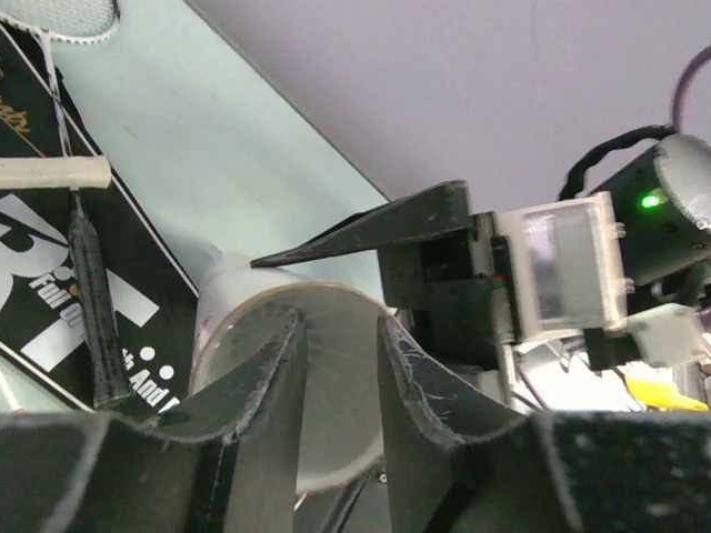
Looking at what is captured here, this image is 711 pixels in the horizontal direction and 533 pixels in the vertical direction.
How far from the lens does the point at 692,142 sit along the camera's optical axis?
0.23 metres

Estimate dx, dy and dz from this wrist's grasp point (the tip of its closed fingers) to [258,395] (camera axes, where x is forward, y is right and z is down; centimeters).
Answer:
(-6.6, -1.1, 0.4)

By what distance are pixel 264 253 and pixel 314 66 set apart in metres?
0.35

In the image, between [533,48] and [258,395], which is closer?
[258,395]

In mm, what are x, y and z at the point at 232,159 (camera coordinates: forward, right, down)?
(613, -159, -138)

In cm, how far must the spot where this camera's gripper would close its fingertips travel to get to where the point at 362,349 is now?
1.6

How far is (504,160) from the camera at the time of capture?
0.71 meters

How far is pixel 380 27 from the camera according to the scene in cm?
67.6

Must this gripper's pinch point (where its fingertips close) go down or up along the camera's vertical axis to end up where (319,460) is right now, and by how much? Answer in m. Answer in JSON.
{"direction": "down", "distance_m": 0.041}

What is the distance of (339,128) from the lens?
0.80 m

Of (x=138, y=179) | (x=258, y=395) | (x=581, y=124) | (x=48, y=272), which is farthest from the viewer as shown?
(x=581, y=124)

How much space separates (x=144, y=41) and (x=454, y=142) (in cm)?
45.5

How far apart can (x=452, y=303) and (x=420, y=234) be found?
39 millimetres

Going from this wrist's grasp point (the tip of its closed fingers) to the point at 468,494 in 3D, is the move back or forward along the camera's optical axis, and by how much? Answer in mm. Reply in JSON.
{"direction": "back", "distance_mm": 98}

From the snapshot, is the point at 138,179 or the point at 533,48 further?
the point at 533,48

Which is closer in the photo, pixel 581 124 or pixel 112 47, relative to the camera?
pixel 112 47

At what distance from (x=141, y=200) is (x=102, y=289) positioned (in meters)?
0.13

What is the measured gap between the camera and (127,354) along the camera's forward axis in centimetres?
41.5

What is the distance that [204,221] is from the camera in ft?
1.79

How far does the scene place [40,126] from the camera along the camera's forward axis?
1.561ft

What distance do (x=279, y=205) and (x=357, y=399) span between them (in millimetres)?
488

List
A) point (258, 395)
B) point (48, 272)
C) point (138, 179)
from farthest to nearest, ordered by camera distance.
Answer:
1. point (138, 179)
2. point (48, 272)
3. point (258, 395)

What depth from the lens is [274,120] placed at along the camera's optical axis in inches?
27.30

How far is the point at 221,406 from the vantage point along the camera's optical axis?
7.8 cm

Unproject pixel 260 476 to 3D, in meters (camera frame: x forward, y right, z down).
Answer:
(0.068, -0.014, 0.030)

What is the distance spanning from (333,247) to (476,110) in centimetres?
52.4

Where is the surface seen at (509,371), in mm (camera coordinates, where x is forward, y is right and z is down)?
(213, 68, 47)
